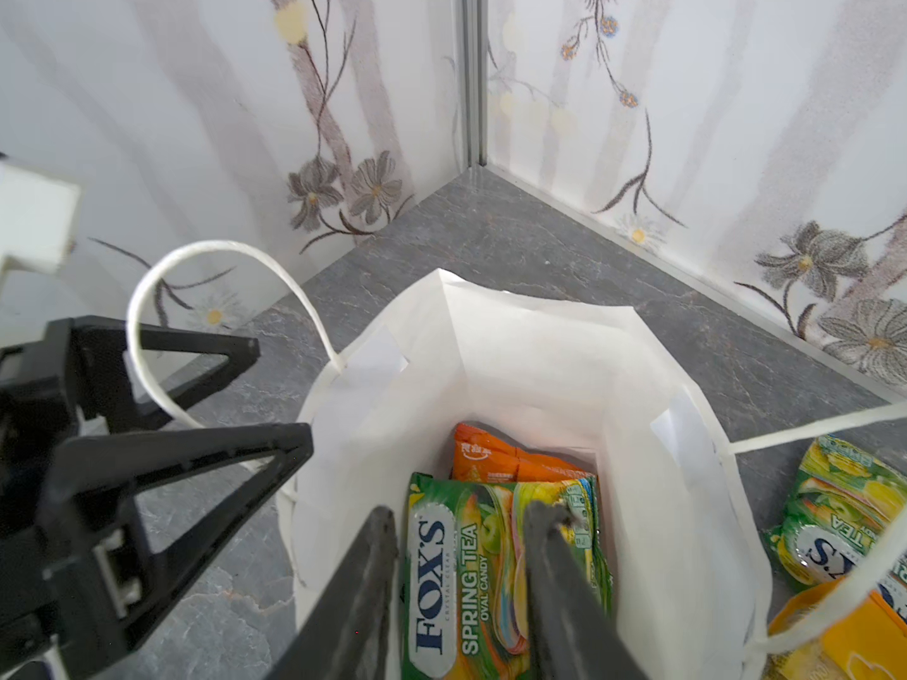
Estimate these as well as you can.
1. Would the bag at [598, 375] need to be moved right to sit directly in line with the unmoving gripper? Reply YES or NO.
NO.
2. Gripper fingertips to the orange snack packet at [488, 460], straight line: more than 20 cm? Reply YES or NO.
YES.
